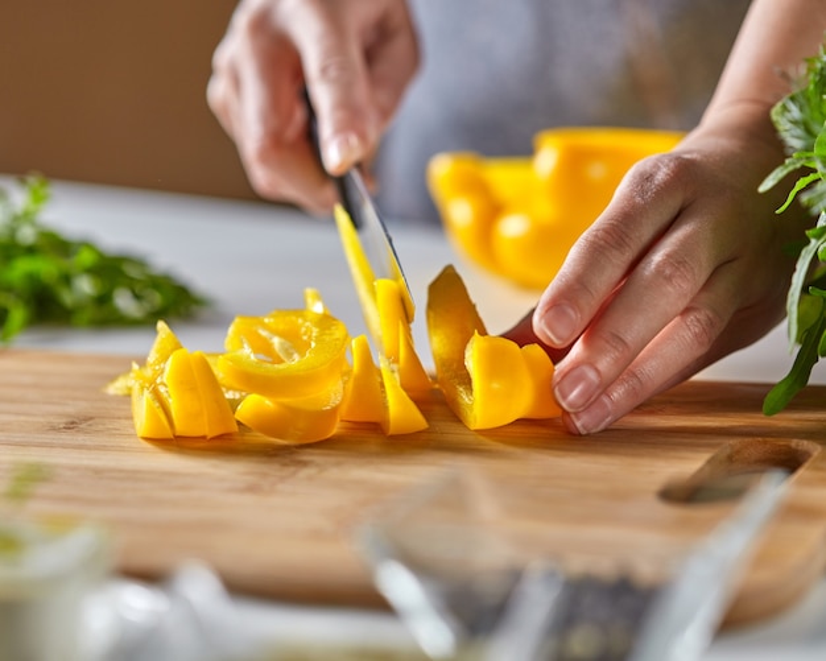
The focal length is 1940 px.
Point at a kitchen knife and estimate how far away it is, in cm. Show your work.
Location: (363, 217)
Endpoints: (305, 90), (411, 319)
Size in the image = √((411 - 305)² + (319 - 90)²) = 252 px
True size ≈ 8.7 cm
Distance = focal length × true size / size in the image = 1940 × 8.7 / 252 = 67.0 cm
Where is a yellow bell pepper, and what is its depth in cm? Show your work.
Location: (536, 197)
Endpoints: (449, 236), (681, 133)
Size in the image = √((681 - 449)² + (236 - 133)²) = 254 px
True size ≈ 10.1 cm
Distance = focal length × true size / size in the image = 1940 × 10.1 / 254 = 77.1 cm
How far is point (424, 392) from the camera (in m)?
0.598
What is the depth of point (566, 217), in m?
0.761
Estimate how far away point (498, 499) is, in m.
0.474
